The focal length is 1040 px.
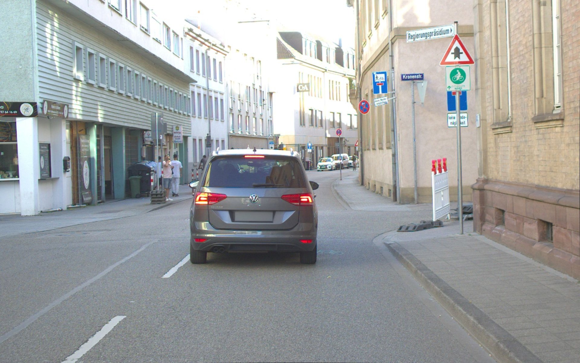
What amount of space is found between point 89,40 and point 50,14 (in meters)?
4.97

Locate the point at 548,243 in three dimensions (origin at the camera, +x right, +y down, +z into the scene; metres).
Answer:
(3.27, 0.82, 13.02)

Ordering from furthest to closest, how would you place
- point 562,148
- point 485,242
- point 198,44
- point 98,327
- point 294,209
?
point 198,44 > point 485,242 > point 294,209 > point 562,148 > point 98,327

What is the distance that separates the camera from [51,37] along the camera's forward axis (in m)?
30.1

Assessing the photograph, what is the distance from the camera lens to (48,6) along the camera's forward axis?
1171 inches

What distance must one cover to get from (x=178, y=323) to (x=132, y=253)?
267 inches

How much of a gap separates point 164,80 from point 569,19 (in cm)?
4044

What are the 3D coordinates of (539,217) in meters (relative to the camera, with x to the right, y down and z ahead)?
(3.25, 0.52, 13.36)

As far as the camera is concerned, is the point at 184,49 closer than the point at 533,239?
No

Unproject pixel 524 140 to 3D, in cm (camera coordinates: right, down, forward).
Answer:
(336, -53, 1471)

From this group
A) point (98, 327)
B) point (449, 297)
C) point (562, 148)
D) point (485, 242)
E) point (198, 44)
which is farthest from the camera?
point (198, 44)

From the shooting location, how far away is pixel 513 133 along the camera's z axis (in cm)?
1534

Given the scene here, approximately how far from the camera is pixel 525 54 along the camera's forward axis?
14502 millimetres

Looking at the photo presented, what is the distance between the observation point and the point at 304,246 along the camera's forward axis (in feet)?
44.7

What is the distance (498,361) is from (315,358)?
4.67 ft

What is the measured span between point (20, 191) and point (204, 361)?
79.3 feet

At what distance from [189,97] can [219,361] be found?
53.6 metres

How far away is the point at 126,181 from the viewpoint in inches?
1727

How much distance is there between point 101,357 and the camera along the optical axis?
8185mm

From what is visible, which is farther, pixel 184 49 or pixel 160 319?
pixel 184 49

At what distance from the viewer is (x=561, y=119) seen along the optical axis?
12.2 metres

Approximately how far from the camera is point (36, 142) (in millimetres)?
29681
